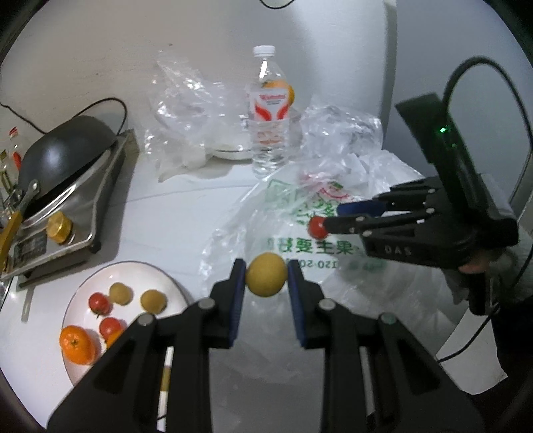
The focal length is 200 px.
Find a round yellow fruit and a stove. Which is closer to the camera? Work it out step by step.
Round yellow fruit: at (267, 274), depth: about 10.8 cm
Stove: at (91, 185), depth: about 23.3 cm
Depths: 10.8 < 23.3
Closer to the camera: round yellow fruit
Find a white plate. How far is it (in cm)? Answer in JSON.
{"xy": [141, 277], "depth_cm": 18.6}
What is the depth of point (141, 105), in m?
0.440
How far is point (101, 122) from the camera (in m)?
0.321
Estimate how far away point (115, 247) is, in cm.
24.5
